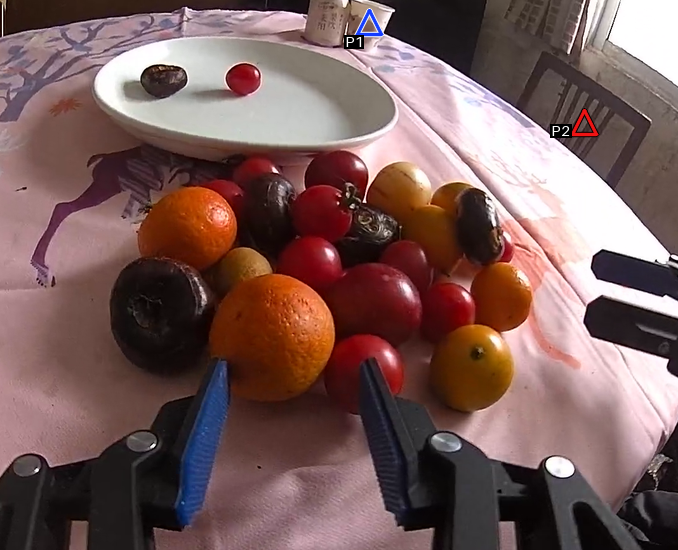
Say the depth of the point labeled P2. 32.3 inches
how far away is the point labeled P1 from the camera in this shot 20.8 inches
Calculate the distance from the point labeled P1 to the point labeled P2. 26.0 inches
